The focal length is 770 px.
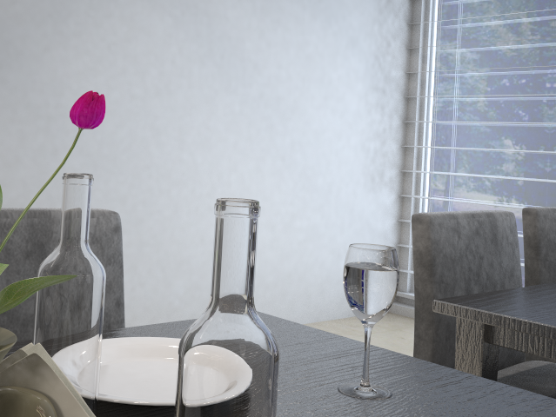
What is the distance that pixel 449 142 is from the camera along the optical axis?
14.1 feet

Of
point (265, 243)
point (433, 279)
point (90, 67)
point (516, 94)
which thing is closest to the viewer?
point (433, 279)

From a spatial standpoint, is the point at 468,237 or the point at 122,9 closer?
the point at 468,237

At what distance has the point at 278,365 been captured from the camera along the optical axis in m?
0.40

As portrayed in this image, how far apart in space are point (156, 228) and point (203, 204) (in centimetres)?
27

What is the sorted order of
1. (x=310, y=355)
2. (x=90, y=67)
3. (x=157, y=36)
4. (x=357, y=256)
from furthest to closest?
(x=157, y=36), (x=90, y=67), (x=310, y=355), (x=357, y=256)

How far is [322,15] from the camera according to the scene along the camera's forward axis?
386 centimetres

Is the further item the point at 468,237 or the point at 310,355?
the point at 468,237

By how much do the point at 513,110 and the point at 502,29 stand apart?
44 cm

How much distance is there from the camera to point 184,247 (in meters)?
3.40

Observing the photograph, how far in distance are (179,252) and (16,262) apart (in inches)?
93.2

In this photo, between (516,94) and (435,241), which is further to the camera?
(516,94)

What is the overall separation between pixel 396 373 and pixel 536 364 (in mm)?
906

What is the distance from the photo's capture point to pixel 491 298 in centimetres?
134

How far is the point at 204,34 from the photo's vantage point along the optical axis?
335 cm

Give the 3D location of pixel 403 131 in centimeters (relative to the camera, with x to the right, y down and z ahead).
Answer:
(71, -44, 439)

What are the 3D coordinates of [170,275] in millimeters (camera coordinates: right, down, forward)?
(-466, 289, 3353)

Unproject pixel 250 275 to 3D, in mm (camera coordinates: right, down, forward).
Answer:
(-14, 34, 392)

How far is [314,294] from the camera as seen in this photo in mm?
3999

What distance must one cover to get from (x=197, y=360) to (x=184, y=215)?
3019 mm

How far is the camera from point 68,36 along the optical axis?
290 cm

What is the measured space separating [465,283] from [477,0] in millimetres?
3020

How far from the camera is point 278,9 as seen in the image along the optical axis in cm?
364
